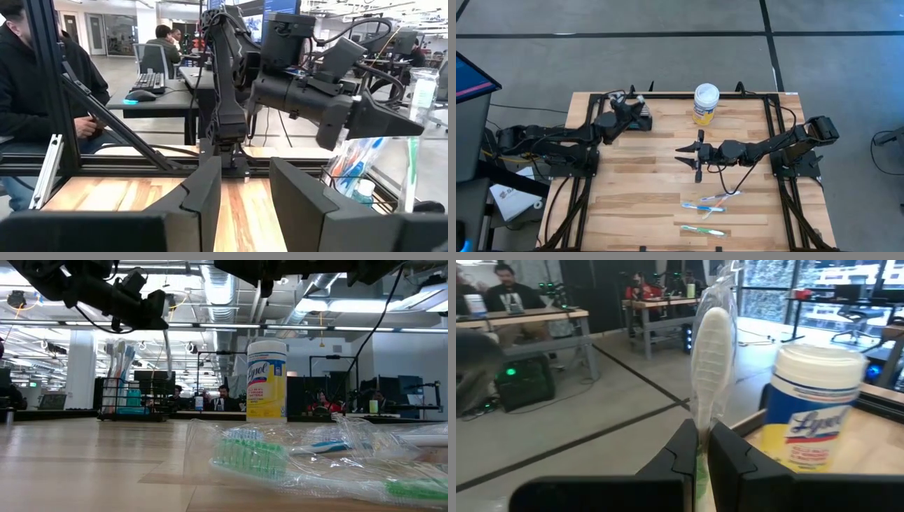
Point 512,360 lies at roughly 7 ft from the camera.
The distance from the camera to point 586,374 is 10 ft.
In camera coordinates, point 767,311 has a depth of 17 ft.
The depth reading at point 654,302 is 11 ft.
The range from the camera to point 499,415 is 7 ft.
